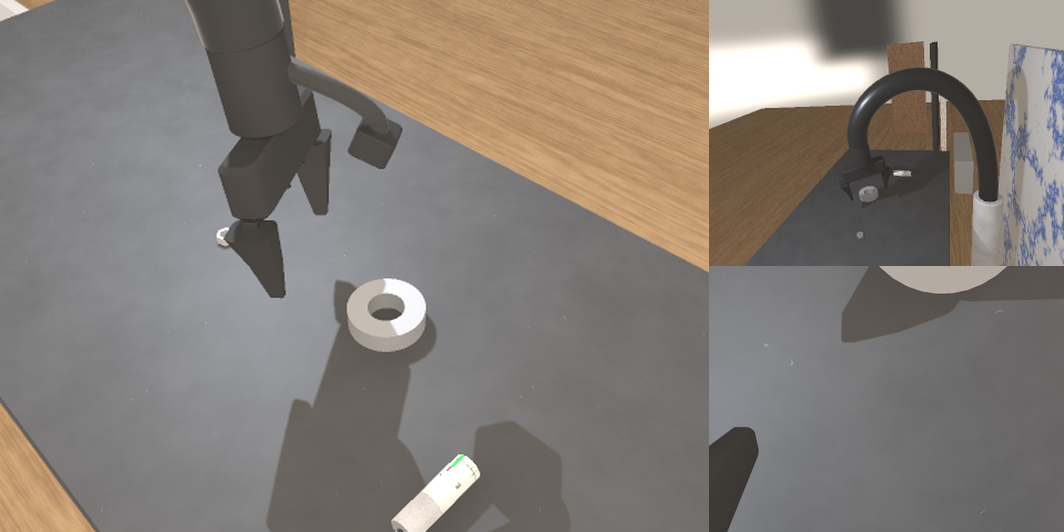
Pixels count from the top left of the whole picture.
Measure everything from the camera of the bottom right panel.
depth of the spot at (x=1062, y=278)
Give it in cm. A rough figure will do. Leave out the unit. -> 15
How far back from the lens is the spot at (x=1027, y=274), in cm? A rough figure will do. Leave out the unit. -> 15
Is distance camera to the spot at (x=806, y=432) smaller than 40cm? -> Yes.
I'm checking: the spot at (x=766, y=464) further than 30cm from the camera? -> No.
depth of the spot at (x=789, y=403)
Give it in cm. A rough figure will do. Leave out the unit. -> 17
